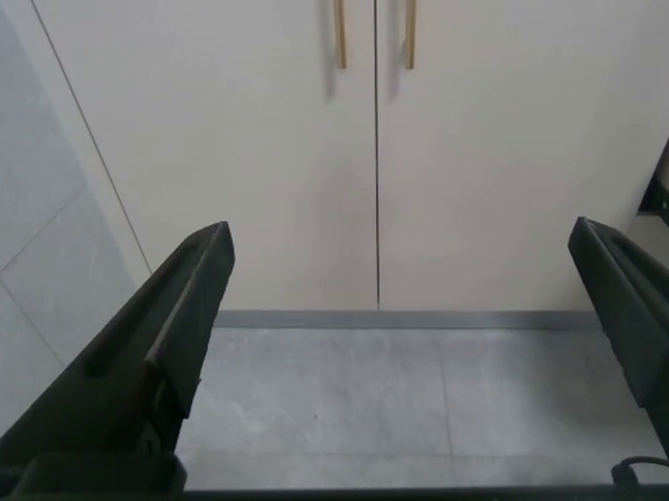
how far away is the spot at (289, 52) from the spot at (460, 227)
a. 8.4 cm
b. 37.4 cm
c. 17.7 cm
b. 37.4 cm
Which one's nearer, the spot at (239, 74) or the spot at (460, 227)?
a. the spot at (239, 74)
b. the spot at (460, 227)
a. the spot at (239, 74)
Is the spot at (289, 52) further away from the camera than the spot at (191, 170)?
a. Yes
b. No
b. No
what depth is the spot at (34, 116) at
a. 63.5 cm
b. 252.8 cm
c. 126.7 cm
a. 63.5 cm
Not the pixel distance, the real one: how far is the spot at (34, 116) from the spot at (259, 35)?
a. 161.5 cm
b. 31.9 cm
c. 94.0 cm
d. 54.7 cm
b. 31.9 cm
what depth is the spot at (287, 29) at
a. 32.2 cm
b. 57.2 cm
b. 57.2 cm
